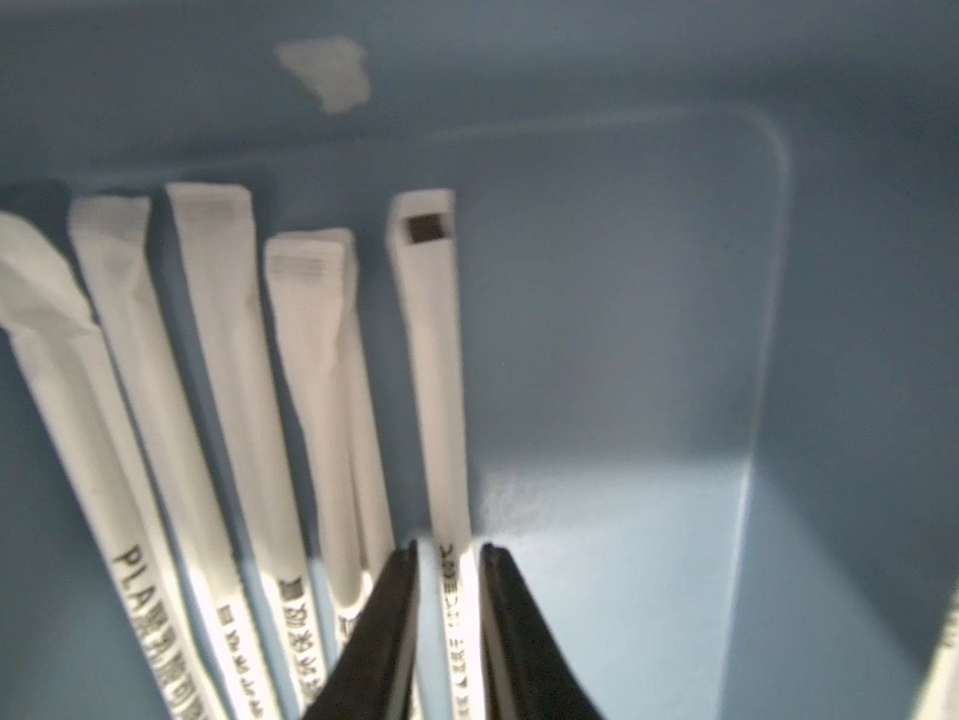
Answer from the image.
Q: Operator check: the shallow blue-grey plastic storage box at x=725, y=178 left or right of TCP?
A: right
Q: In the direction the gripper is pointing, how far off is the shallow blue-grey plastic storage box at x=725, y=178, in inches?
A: 0.9 inches
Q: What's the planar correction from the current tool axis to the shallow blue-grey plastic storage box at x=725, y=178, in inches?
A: 2.3 inches to the right / 3.2 inches up
